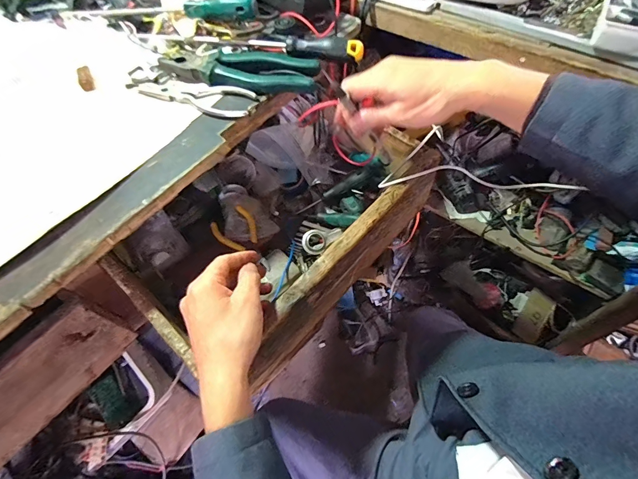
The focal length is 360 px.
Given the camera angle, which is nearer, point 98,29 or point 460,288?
point 98,29

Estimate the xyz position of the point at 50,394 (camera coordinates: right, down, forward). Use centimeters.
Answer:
(-32.6, 18.8, 44.1)

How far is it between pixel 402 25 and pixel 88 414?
3.028 feet

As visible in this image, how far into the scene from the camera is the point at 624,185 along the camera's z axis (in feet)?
1.024

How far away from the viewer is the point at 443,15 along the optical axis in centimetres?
47.2

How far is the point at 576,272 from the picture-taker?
0.677m

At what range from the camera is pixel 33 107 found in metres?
0.457

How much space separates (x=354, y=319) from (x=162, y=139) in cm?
85.1

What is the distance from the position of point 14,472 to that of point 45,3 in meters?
0.834

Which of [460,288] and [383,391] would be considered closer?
[460,288]

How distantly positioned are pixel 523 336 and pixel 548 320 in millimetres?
71

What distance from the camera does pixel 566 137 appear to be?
32.6 cm

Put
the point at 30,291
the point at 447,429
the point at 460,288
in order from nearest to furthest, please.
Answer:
1. the point at 30,291
2. the point at 447,429
3. the point at 460,288

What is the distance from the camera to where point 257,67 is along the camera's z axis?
438 mm

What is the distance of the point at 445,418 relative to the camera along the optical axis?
46.8cm

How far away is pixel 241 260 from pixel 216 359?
116mm

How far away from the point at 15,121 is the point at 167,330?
1.080ft

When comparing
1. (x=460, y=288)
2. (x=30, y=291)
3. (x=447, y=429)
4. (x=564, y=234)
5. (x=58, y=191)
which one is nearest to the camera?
(x=30, y=291)

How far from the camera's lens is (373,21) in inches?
20.64

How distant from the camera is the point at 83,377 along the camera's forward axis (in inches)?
18.54

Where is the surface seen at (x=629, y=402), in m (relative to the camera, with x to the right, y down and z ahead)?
(0.185, 0.097, 0.214)

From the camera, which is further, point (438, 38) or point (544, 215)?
point (544, 215)

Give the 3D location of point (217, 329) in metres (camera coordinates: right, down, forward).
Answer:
(-0.089, 0.079, 0.320)
